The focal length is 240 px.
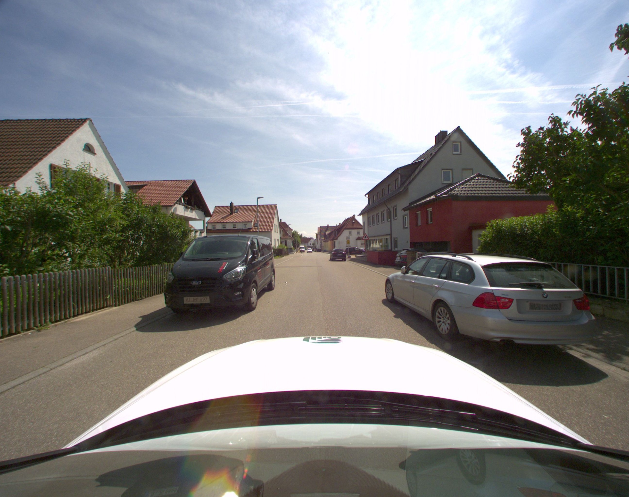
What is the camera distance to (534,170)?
6.28 metres

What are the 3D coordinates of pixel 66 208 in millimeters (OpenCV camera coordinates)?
(-6254, -937, 5820)

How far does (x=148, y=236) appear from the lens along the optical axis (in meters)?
10.3

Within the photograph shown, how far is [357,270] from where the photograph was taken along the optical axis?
16568 millimetres

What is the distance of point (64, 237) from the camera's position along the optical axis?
7.09 metres

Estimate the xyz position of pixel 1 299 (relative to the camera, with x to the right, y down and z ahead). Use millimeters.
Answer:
(-5438, 884, 4036)

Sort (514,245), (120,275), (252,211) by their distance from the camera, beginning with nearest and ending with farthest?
(120,275) < (514,245) < (252,211)

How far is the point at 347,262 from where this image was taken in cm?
2590

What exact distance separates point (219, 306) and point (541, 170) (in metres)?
8.96

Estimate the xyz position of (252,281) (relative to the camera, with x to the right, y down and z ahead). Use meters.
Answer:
(-1.77, 0.91, 6.23)

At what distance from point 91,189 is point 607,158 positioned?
13.1 m

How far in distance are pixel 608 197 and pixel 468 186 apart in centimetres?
1174

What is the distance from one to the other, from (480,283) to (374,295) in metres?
4.42

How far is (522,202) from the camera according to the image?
50.4ft

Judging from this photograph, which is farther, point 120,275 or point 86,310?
point 120,275

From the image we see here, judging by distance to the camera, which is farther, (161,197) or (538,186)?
(161,197)

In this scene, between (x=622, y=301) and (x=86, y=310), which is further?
(x=86, y=310)

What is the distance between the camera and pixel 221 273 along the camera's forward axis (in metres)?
5.17

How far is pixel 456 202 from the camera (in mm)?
14823

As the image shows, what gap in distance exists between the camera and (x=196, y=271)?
15.9ft

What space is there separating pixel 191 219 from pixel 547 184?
33.7 m

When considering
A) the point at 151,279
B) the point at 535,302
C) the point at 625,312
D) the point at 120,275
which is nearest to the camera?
the point at 535,302

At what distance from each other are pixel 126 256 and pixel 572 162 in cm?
1371
